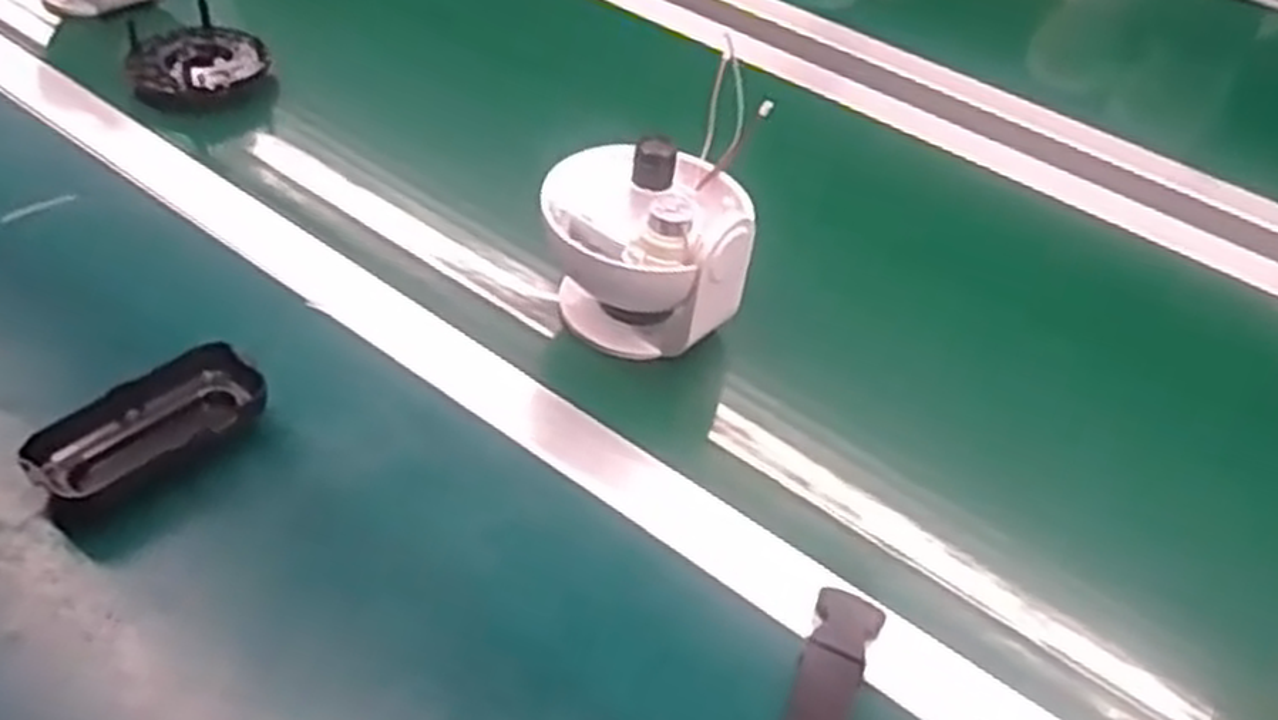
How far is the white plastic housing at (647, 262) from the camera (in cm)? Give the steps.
Opposite edges: (647, 139), (647, 360)
Physical span ≈ 12.7 cm
Apparent span = 360 − 139 = 221 px
Focal length ≈ 1060 px
Distance from the camera = focal length × physical span / apparent span = 1060 × 12.7 / 221 = 60.9 cm
